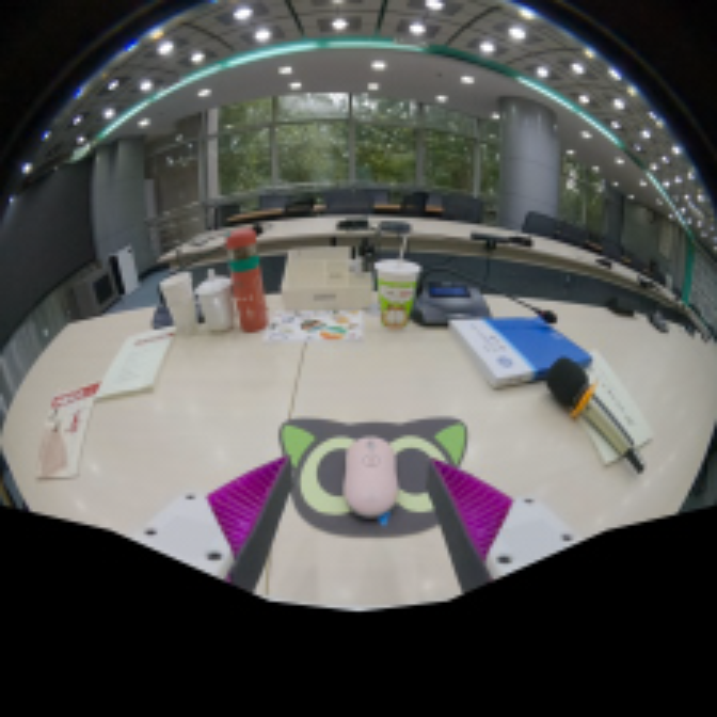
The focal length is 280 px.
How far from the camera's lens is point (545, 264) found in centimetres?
163.6

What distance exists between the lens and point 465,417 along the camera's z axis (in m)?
0.385

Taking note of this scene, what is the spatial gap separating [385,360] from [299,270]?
0.353 meters

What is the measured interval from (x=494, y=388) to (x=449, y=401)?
0.308 feet

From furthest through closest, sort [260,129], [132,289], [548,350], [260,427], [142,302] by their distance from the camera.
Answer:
[260,129] → [132,289] → [142,302] → [548,350] → [260,427]

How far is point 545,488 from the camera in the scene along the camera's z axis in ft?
0.885

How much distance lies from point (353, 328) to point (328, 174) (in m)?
4.926

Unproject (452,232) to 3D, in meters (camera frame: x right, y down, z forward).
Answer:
(0.644, -0.861, 1.710)

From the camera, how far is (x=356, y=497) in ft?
0.839

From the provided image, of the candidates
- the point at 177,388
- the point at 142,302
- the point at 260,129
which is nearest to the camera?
the point at 177,388

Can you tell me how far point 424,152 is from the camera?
4135 millimetres

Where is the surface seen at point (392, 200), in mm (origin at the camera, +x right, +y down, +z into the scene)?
(618, -2945, 4628)

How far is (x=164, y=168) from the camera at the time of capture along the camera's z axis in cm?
331.3

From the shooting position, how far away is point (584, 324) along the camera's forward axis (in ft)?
2.168

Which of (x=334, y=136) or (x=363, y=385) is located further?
(x=334, y=136)

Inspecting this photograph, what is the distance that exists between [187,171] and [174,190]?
17.81 inches

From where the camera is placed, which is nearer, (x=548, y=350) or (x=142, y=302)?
(x=548, y=350)

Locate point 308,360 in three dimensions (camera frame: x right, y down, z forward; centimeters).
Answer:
(-9.0, 0.4, 50.0)

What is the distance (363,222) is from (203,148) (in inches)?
176.20

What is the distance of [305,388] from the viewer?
437mm

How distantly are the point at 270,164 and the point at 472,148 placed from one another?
3.911 meters

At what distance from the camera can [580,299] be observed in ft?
7.338

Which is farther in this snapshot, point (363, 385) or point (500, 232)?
point (500, 232)
